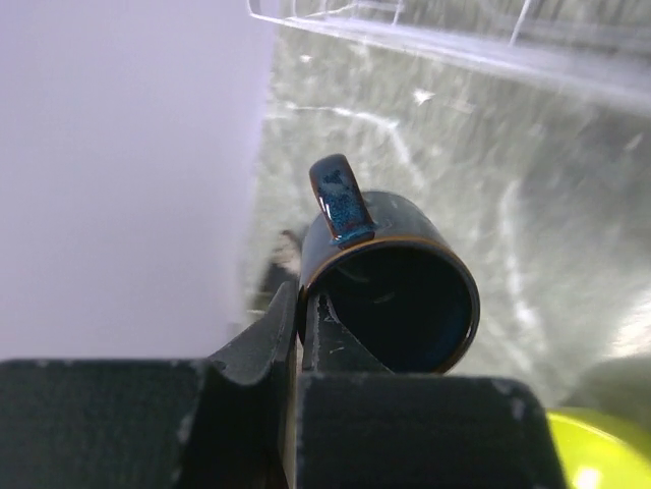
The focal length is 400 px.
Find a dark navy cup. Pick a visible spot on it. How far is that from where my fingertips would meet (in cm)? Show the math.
Where the fingertips would meet: at (308, 294), depth ≈ 14.9 cm
Dark navy cup: at (397, 285), depth ≈ 17.5 cm
Forward = object depth - fingertip depth = 17.5 - 14.9 = 2.6 cm
Right of the fingertips ≈ 3.8 cm
Down from the fingertips ≈ -0.1 cm
Distance = √(forward² + right² + down²) = √(2.6² + 3.8² + (-0.1)²) = 4.6 cm
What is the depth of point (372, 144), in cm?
38.4
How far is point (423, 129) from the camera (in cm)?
33.1
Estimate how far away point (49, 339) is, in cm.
58.6
